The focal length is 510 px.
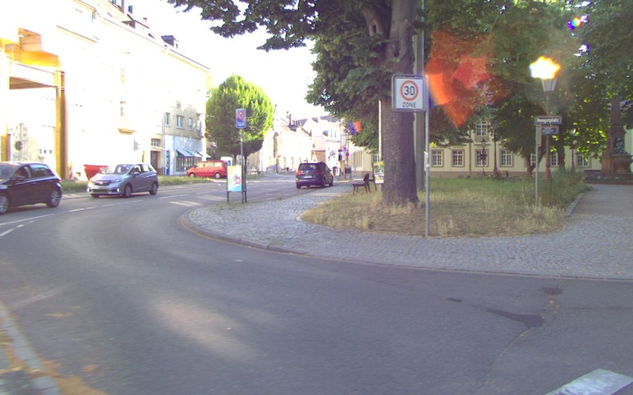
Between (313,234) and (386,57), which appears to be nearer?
(313,234)

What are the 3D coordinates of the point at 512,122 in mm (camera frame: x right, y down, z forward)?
(15085, -5665, 40836)

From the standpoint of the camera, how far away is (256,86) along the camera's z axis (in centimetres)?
6268

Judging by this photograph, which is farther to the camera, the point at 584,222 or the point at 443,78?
the point at 443,78

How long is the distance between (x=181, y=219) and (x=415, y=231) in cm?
608

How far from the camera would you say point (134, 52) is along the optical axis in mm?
48015

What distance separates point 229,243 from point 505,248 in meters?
4.79

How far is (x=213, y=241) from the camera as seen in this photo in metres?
9.59

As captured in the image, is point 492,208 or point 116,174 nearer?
point 492,208

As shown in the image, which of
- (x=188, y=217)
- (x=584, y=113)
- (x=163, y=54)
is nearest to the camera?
(x=188, y=217)

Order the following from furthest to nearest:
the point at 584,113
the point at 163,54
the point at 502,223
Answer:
1. the point at 163,54
2. the point at 584,113
3. the point at 502,223

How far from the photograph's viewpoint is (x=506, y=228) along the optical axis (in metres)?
10.5

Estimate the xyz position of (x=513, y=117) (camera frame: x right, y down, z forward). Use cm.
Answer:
(1532, -613, 4141)

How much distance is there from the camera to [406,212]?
1124 centimetres

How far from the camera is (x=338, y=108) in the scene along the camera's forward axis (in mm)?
24723

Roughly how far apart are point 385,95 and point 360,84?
0.64 meters

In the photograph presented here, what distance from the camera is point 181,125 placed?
61.5 metres

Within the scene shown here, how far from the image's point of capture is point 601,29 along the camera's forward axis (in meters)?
14.8

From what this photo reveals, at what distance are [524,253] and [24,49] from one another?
91.2ft

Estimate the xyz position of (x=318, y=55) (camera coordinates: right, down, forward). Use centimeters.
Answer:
(6, -616, 2281)

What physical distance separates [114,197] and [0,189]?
21.5ft

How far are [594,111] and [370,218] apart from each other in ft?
137

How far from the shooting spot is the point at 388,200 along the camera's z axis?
12.0 m
